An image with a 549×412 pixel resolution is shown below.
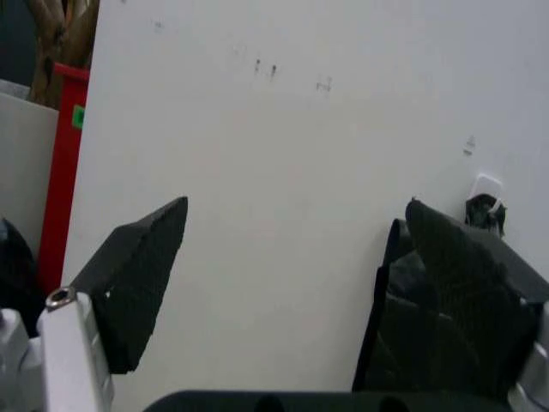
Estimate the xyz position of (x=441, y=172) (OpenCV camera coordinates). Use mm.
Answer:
(312, -51, 518)

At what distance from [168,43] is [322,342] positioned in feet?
1.704

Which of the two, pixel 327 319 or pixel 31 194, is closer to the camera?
pixel 327 319

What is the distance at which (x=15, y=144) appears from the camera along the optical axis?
2.268ft

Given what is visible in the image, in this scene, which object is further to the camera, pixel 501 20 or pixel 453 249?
pixel 501 20

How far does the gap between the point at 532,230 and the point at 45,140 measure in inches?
44.01

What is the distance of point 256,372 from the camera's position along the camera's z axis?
0.566m

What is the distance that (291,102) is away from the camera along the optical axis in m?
0.515

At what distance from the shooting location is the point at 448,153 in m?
0.515

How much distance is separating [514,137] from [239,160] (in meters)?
0.506

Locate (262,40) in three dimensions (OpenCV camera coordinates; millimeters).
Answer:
(-22, -229, 505)

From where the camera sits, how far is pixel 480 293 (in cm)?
8.3

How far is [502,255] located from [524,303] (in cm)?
1.6

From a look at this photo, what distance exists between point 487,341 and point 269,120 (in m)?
0.469

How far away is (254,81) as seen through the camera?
1.682 ft

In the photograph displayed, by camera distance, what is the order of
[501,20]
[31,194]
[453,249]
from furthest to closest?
1. [31,194]
2. [501,20]
3. [453,249]

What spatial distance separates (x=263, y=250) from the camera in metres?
0.541

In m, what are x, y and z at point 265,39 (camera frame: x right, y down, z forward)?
(-0.016, -0.230, 0.505)

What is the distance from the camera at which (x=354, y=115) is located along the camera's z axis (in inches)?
20.24

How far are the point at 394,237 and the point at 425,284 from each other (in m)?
0.081

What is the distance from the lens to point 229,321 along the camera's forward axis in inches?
21.92

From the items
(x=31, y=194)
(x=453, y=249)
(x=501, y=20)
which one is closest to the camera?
(x=453, y=249)
